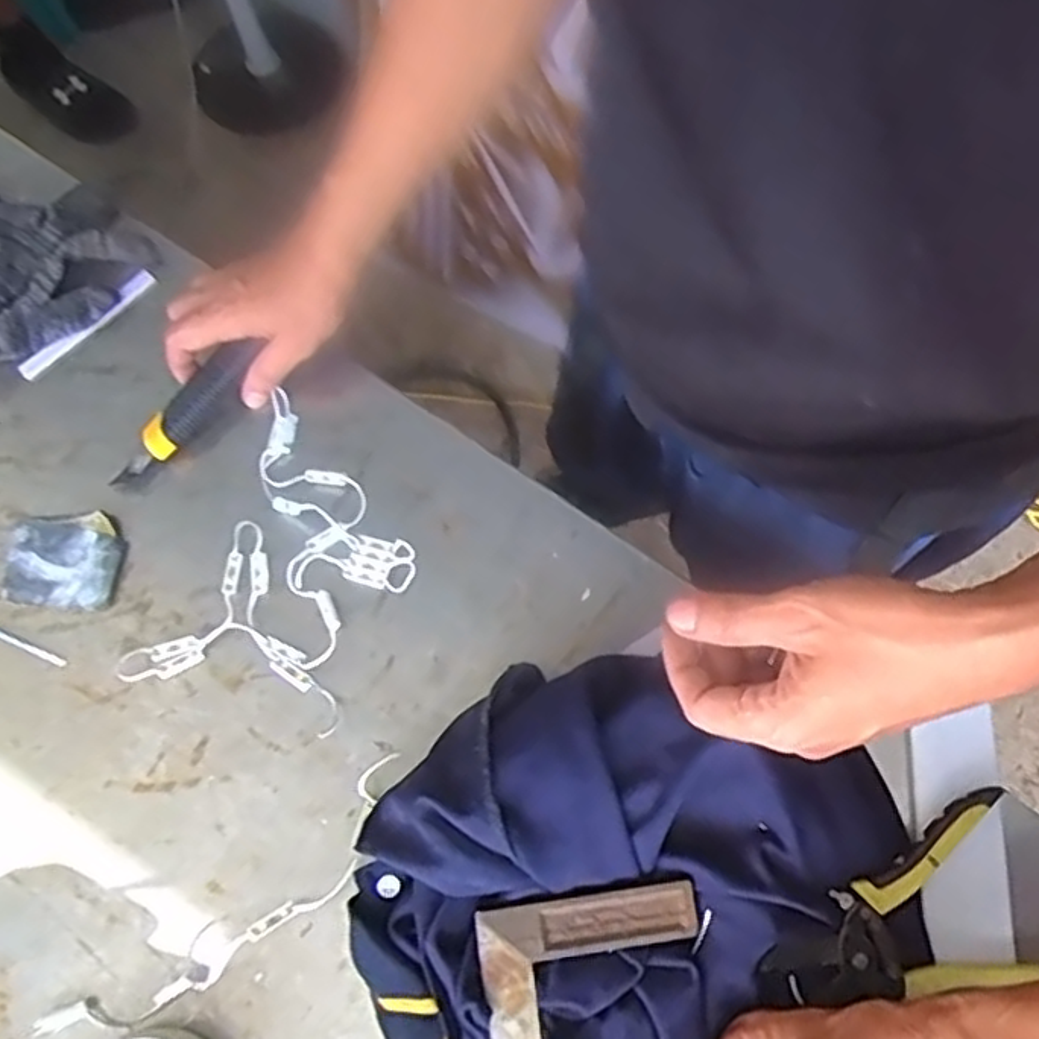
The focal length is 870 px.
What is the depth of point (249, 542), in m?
0.54
